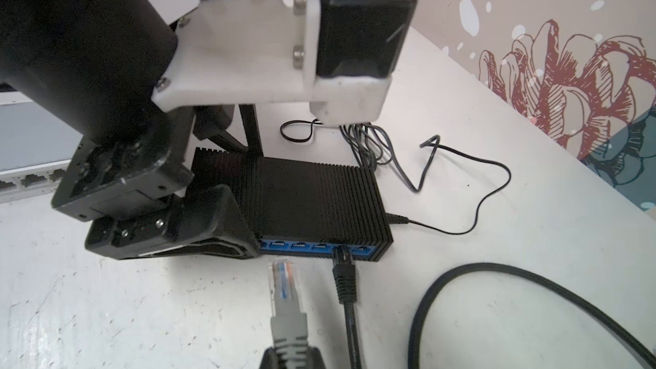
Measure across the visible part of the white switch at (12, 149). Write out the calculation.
Real span ≈ 6.8 cm
Edges: (8, 103), (18, 199)
Apparent span = √((18 - 8)² + (199 - 103)²) = 97 px
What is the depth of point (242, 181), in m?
0.186
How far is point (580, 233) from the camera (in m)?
0.268
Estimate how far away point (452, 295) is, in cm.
19.8
